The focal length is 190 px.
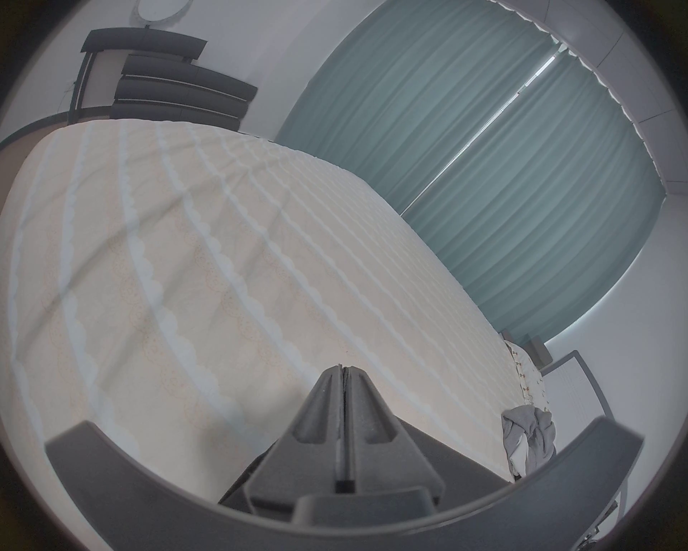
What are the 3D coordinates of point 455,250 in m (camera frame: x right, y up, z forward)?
(0.862, 0.190, 1.290)

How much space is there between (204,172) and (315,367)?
0.34 meters

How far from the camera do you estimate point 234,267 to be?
0.612ft

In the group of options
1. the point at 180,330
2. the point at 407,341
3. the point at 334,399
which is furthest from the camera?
the point at 407,341

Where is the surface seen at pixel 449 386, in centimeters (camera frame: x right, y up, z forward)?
(20.0, -20.9, 29.0)

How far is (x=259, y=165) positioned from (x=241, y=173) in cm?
9.3

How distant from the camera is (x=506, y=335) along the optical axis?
1.16 meters

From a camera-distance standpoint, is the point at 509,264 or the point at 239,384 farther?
the point at 509,264

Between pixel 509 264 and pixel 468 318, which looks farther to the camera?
pixel 509 264

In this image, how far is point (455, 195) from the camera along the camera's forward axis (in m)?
1.17

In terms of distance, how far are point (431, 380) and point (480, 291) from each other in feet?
4.57

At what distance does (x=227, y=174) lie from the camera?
0.28 metres

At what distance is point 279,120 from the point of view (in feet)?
5.17

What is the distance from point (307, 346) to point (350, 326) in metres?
0.07

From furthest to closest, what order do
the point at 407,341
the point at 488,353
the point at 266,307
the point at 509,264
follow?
the point at 509,264 → the point at 488,353 → the point at 407,341 → the point at 266,307

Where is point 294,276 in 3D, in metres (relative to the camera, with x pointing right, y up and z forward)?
(-0.063, -0.001, 0.235)

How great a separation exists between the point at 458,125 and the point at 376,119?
0.64 m

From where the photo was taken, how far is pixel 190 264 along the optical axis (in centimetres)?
15.3

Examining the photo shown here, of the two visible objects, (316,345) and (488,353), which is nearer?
(316,345)

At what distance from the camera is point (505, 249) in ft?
3.61

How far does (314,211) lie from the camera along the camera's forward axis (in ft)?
1.27

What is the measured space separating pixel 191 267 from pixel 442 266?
105.5cm

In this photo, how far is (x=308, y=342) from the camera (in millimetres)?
191
